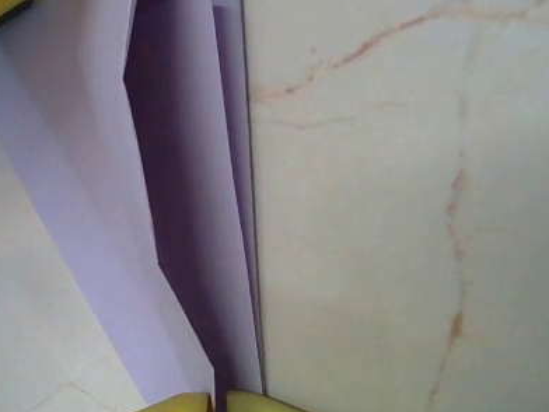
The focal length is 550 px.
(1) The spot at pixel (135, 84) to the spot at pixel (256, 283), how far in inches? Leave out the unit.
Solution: 1.6
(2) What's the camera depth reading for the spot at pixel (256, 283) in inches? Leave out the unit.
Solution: 3.3
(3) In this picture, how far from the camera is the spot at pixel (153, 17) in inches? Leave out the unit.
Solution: 3.4
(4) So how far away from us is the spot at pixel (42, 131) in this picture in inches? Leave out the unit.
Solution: 4.6
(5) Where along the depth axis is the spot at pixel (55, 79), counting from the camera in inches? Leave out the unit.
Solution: 4.3
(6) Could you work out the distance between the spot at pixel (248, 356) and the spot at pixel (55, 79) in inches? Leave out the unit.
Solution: 2.7
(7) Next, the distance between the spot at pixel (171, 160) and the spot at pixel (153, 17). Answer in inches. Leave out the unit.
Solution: 0.9
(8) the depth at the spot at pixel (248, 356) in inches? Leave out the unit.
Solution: 3.4
